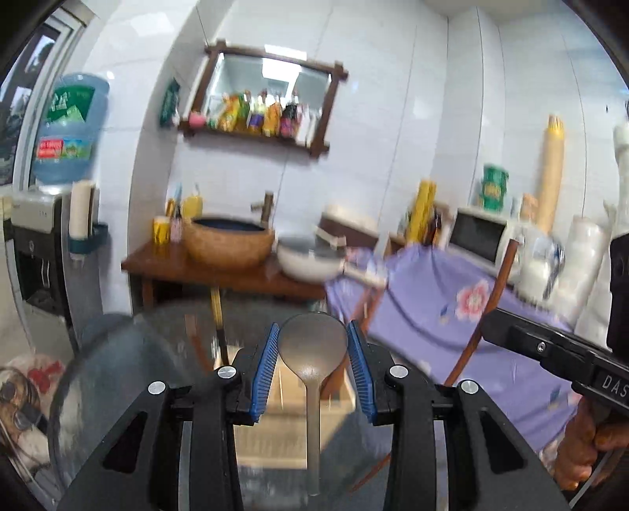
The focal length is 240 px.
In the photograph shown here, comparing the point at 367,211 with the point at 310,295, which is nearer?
the point at 310,295

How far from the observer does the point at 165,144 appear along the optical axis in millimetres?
852

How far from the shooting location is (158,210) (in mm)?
969

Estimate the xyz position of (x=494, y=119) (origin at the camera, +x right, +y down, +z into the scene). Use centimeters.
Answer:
(104.8, -84.5, 91.2)

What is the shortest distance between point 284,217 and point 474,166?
1.07 metres

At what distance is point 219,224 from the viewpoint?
104.4cm

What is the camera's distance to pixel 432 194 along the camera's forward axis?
118.3 cm

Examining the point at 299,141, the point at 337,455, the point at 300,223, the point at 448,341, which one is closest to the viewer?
the point at 337,455

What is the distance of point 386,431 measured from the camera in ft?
1.10

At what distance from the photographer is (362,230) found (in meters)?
1.09

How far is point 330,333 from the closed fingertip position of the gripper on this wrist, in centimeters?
1.7

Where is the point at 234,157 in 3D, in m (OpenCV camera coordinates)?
(-0.398, -0.536, 1.075)

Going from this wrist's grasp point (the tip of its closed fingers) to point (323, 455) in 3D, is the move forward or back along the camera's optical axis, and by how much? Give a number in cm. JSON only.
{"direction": "forward", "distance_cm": 14.4}

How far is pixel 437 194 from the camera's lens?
4.181ft

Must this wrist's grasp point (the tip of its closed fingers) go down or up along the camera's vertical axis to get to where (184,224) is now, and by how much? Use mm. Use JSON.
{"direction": "up", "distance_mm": 187}

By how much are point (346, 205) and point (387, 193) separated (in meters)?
0.27

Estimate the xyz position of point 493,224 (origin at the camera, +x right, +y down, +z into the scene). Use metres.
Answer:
(0.754, -0.168, 0.803)

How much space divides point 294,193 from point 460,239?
86.1cm

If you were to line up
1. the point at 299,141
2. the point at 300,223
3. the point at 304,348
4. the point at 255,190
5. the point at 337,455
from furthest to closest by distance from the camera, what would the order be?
the point at 300,223 > the point at 255,190 > the point at 299,141 > the point at 337,455 > the point at 304,348

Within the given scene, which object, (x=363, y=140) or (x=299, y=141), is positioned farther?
(x=363, y=140)

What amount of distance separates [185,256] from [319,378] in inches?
37.25

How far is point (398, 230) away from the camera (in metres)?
1.41

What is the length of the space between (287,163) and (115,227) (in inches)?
33.95

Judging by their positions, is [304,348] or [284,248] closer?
[304,348]

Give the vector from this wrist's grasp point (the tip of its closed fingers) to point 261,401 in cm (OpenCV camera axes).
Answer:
(-1.8, 1.3, -5.8)

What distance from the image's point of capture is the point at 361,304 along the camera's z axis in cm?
28.0

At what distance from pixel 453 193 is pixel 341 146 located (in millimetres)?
674
